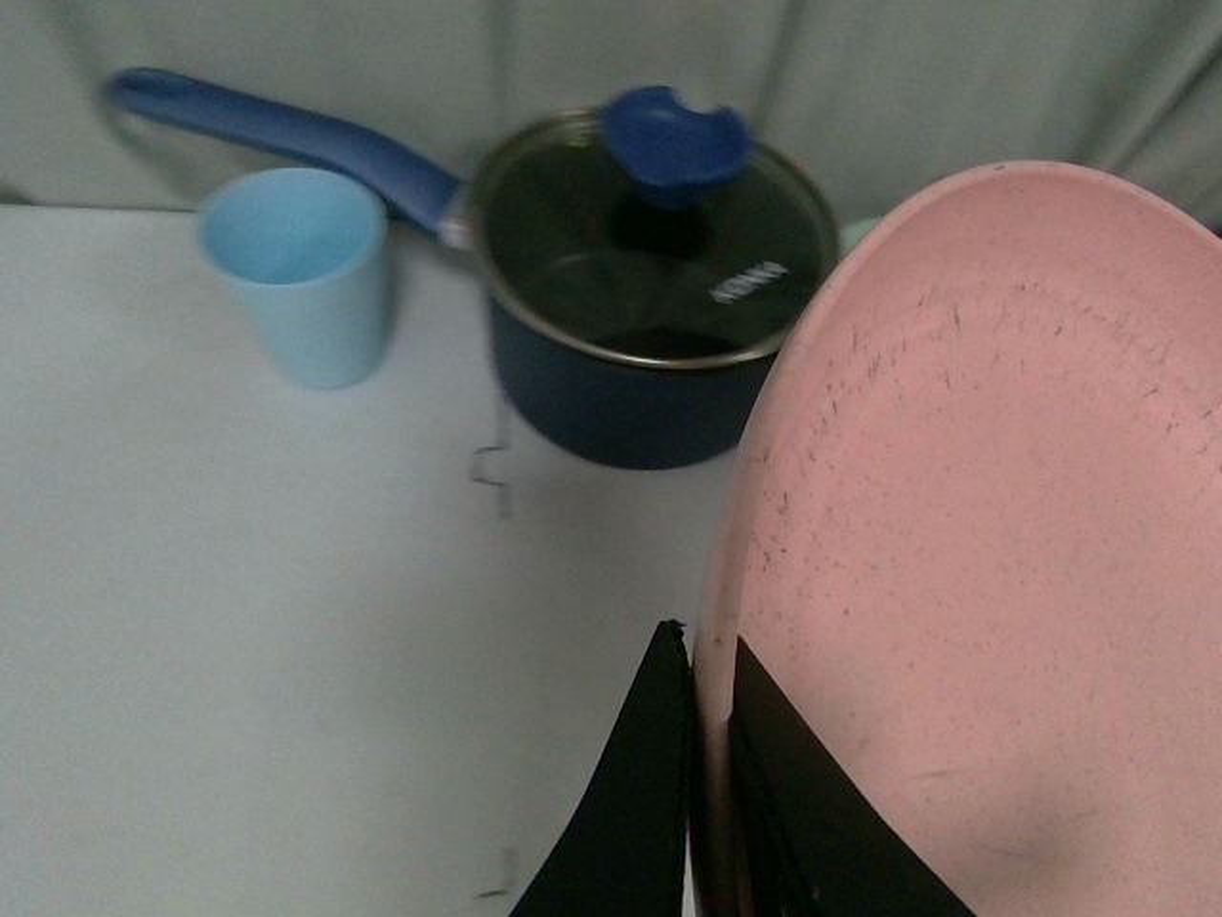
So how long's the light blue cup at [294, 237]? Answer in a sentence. Along its longest axis, the light blue cup at [294, 237] measures 10.1 centimetres.
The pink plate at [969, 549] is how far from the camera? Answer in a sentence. The estimated depth of the pink plate at [969, 549] from the camera is 14.1 centimetres.
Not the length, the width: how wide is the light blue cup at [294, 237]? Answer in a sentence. In reality, the light blue cup at [294, 237] is 7.0 centimetres wide.
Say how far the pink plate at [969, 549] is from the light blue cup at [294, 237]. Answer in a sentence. The direct distance between the pink plate at [969, 549] and the light blue cup at [294, 237] works out to 33.2 centimetres.
